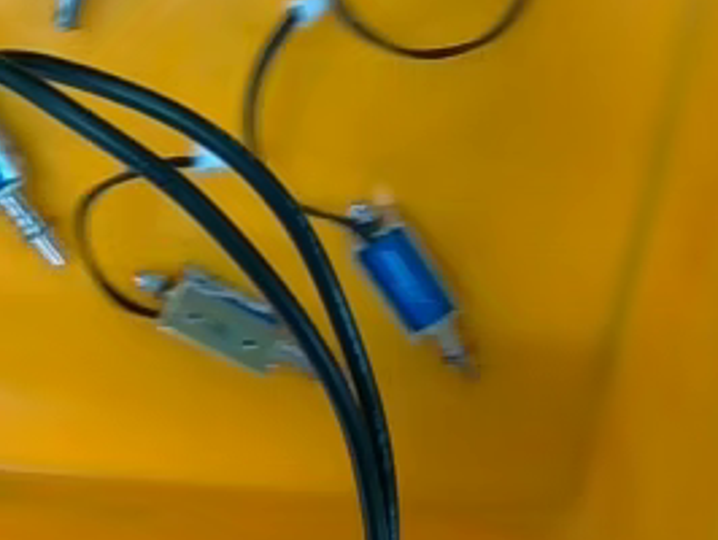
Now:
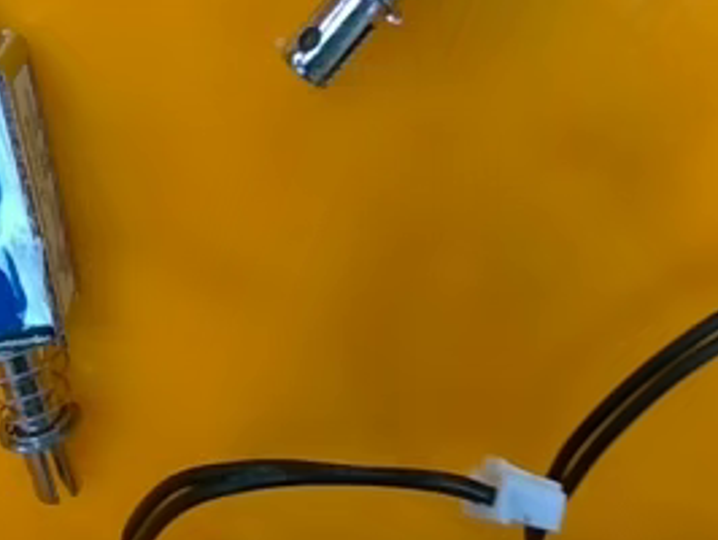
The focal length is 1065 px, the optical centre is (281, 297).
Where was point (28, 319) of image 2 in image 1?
[4, 178]
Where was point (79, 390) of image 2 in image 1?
[53, 212]
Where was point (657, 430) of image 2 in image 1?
[325, 120]
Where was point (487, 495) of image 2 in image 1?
[193, 160]
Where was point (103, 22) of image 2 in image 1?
out of view
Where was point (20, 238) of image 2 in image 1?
out of view
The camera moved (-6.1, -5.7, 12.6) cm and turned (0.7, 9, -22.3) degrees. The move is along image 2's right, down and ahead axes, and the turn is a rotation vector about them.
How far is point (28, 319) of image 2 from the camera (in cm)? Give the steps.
In image 1: (4, 178)
Lens distortion: small
Without the rotation = (4, 178) rotated by (-0.7, -9, 22.3) degrees = (-110, 51)
Disparity in y = 51 - 319 = -268 px
Pixels from centre = 51 - 297 = -246 px
Depth = (focal length * move down - pixels from centre * move ahead) / disparity = (1065 * (-5.7) - (-246) * 12.6) / (-268) = (-6070.5 - (-3099.6)) / (-268) = -2970.9 / (-268) = 11.1 cm
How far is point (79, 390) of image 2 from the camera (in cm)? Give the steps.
In image 1: (53, 212)
Lens distortion: small
Without the rotation = (53, 212) rotated by (-0.7, -9, 22.3) degrees = (-75, 105)
Disparity in y = 105 - 390 = -285 px
Pixels from centre = 105 - 297 = -192 px
Depth = (focal length * move down - pixels from centre * move ahead) / disparity = (1065 * (-5.7) - (-192) * 12.6) / (-285) = (-6070.5 - (-2419.2)) / (-285) = -3651.3 / (-285) = 12.8 cm
